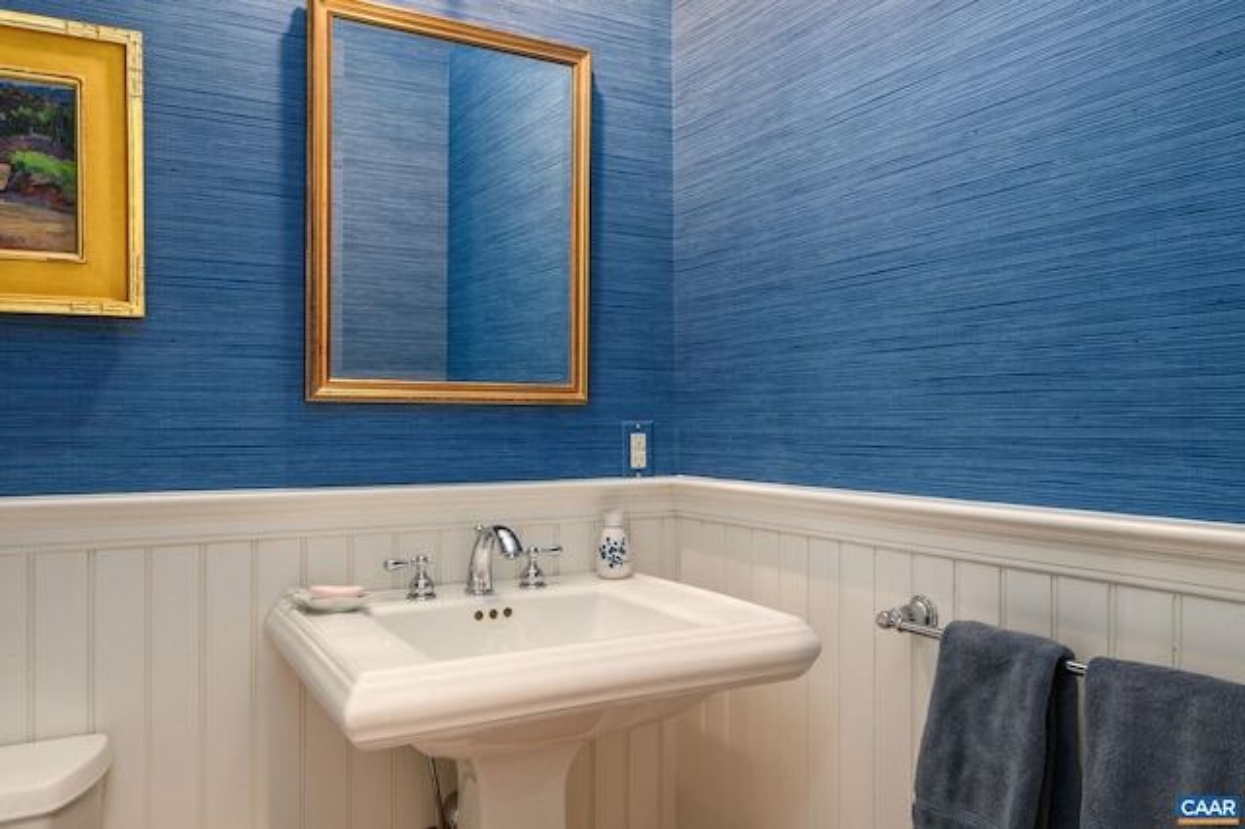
Input: what length is the white soap dish at pixel (327, 604)
(Unit: meters)
Output: 0.12
